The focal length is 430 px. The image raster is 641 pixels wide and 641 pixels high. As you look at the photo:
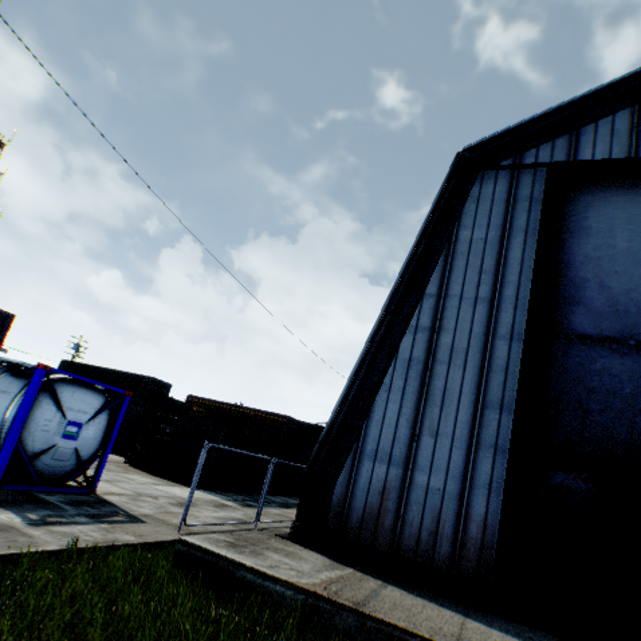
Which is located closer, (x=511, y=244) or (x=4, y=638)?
(x=4, y=638)

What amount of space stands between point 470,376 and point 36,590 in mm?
8885

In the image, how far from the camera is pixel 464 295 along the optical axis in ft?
35.9

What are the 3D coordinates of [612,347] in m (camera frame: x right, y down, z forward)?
(6.57, 0.66, 9.72)

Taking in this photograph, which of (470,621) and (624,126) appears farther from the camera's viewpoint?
(624,126)

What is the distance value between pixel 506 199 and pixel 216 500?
14655mm

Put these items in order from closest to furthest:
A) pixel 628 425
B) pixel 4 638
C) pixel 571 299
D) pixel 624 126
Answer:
pixel 4 638
pixel 628 425
pixel 571 299
pixel 624 126

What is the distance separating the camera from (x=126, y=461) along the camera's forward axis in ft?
69.3

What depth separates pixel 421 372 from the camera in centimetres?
1055

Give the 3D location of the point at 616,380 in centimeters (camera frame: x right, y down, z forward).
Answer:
(650, 135, 943)

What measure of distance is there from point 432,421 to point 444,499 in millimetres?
1735

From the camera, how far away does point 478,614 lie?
292 inches

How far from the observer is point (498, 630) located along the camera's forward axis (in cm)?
673

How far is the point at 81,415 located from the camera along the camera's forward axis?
11414mm

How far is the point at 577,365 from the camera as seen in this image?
9.83m

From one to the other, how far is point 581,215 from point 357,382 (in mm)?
7091

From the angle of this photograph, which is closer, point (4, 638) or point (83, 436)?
point (4, 638)

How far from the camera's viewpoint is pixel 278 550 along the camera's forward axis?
841 cm

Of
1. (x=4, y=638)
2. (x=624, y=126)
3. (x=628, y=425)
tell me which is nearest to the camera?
(x=4, y=638)

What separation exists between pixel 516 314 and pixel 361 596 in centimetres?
709

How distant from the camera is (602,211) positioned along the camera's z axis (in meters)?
11.1

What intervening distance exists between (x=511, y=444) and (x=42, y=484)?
11.6 meters

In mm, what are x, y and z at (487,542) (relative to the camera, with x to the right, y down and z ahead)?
(3474, 4628, 8623)
